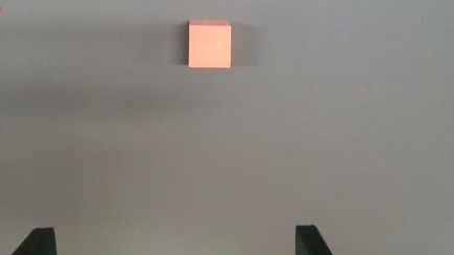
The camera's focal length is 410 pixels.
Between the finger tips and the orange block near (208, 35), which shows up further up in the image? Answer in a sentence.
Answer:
In the image, the orange block near (208, 35) appears further up.
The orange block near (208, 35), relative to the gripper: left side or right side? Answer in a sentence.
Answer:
The orange block near (208, 35) is positioned to the gripper's right.
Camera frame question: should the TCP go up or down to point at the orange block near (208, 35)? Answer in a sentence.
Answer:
For the jaws to point directly at the orange block near (208, 35), the camera frame direction is up.
